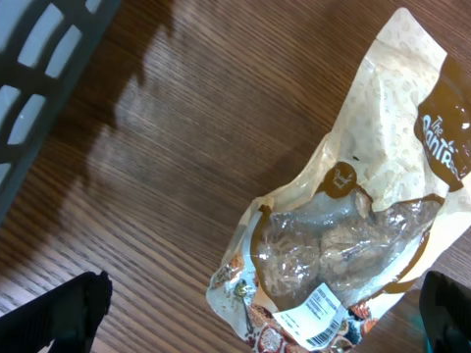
Up or down: where is the snack bag seen at (339, 238) in the image relative to the white barcode sticker?
1: down
2: up
Answer: 2
Choose right or left: which way should the white barcode sticker move to be centred horizontally in this photo?
1: right
2: left
Answer: 2
What direction should the gripper shift laterally to get closer to the snack bag seen at (339, 238)?
1: right
2: left
Answer: 1
